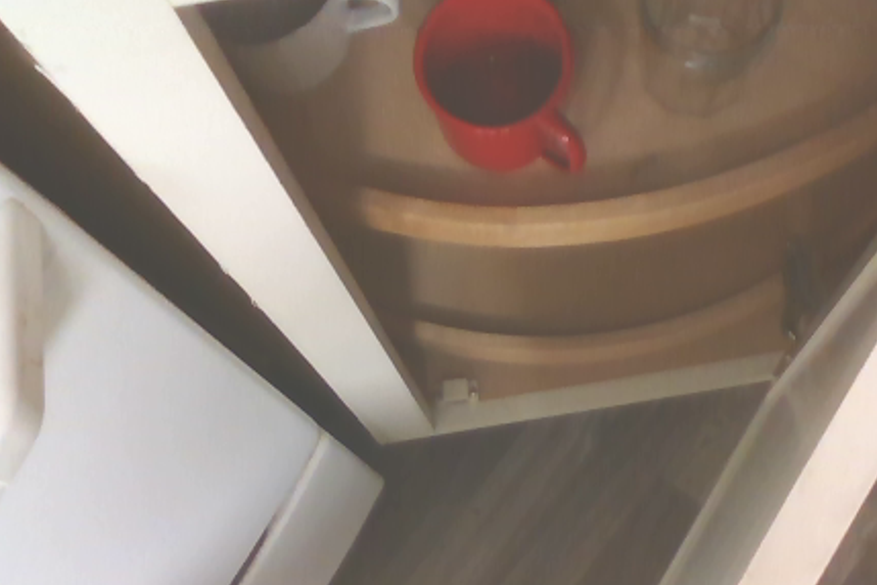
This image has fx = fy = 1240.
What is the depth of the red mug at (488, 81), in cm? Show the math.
Physical size ~ 8.6 cm
Edges: (422, 91), (571, 70)
Size in the image = sqrt((571 - 422)**2 + (91 - 70)**2) = 150 px
Depth = focal length * physical size / size in the image = 1240 * 8.6 / 150 = 71.1 cm
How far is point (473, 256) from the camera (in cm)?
104.2
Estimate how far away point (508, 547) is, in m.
1.14
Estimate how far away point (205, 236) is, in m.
0.56
